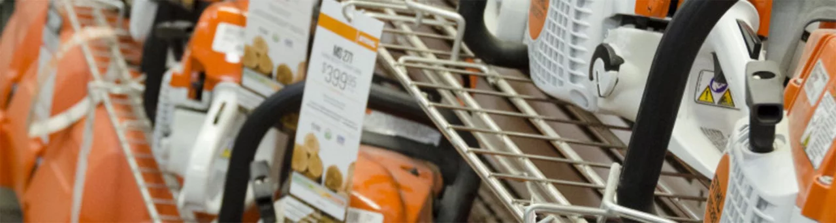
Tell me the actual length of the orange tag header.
0.07m
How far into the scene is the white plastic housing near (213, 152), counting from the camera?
2.12m
